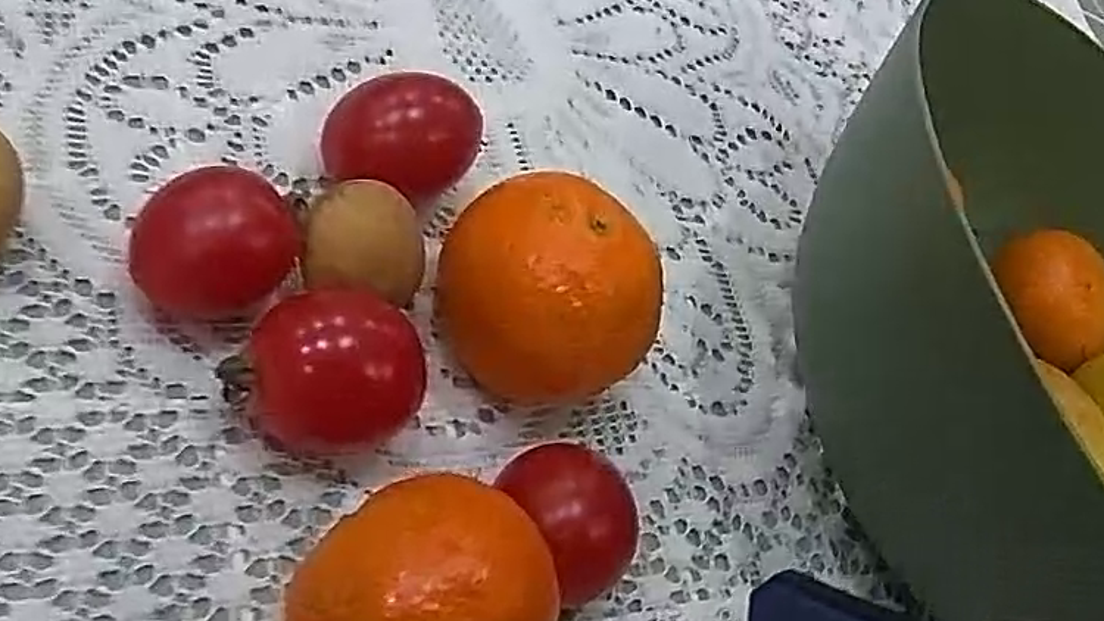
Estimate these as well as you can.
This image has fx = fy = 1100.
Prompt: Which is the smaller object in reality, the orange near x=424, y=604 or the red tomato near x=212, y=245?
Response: red tomato

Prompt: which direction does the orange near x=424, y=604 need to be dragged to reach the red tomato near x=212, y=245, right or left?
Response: left

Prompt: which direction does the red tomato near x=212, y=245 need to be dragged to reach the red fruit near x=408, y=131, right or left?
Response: right

